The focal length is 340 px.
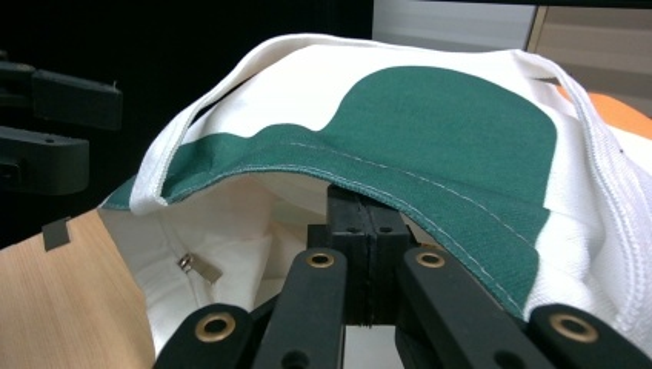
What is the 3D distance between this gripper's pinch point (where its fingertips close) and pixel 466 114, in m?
0.079

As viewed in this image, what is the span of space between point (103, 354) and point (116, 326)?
0.021 meters

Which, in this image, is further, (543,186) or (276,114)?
(276,114)

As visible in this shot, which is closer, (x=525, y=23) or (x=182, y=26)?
(x=182, y=26)

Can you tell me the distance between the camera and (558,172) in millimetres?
118

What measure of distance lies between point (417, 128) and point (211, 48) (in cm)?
86.7

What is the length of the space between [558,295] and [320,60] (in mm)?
168

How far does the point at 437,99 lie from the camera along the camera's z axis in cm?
16.3

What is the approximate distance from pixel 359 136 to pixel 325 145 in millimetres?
17

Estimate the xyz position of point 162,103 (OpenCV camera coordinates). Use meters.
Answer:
(-0.399, -0.197, 0.815)

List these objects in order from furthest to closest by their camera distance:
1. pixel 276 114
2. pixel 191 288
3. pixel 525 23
pixel 525 23
pixel 191 288
pixel 276 114

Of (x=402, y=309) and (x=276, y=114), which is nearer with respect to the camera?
(x=402, y=309)

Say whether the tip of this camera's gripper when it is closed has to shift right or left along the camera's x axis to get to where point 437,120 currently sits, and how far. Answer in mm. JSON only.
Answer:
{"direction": "right", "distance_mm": 42}

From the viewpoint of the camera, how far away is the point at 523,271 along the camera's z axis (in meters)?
0.084

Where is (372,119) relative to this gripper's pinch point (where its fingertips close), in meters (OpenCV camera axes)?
(0.014, -0.038, 0.048)

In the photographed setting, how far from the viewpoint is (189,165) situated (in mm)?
148

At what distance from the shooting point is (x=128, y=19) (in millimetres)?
698

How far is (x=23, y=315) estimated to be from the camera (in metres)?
0.265

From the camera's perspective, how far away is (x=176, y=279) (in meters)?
0.202

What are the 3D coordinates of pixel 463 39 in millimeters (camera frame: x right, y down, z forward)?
(571, -599, 1373)

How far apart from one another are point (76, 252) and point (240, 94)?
0.262 m

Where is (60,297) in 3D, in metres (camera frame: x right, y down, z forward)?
(-0.221, 0.095, 0.277)

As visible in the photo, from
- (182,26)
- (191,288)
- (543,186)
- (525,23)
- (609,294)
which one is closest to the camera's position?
(609,294)

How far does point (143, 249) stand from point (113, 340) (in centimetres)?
10.3

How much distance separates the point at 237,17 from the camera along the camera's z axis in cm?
90.1

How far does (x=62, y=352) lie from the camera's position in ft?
0.775

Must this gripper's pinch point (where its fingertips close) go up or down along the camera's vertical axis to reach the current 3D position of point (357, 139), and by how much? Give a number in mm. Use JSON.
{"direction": "up", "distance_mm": 26}
